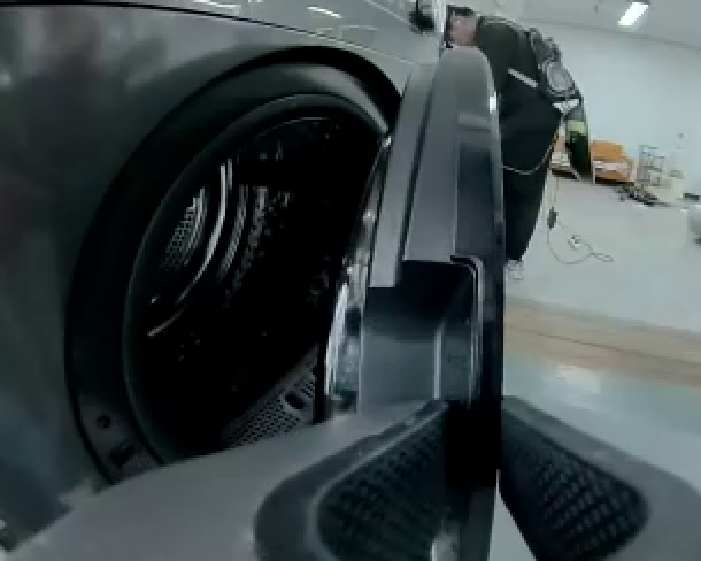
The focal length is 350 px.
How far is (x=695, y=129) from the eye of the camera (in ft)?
11.322

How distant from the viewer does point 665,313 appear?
1425mm

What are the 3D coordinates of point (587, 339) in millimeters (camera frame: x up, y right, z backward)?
(-249, 861, -1089)

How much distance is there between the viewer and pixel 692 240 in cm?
244.7

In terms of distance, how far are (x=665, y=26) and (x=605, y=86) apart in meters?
1.411

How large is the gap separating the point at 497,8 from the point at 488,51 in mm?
4119

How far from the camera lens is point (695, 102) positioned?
10.711ft

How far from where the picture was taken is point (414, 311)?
109 mm

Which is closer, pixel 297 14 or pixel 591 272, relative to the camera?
pixel 297 14

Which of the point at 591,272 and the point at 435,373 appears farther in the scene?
the point at 591,272

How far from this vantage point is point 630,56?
11.803 ft

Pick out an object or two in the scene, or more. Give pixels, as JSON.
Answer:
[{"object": "open drum", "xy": [203, 265]}]

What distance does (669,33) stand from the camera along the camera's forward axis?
2.953 metres

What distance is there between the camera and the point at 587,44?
3.934 m

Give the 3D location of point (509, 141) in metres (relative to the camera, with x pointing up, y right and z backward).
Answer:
(0.662, 0.722, -1.422)

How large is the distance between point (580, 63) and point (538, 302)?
5324 millimetres

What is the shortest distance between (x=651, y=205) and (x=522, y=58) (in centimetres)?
422.4

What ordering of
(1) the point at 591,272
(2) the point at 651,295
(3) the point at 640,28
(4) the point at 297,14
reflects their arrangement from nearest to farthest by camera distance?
(4) the point at 297,14
(2) the point at 651,295
(1) the point at 591,272
(3) the point at 640,28
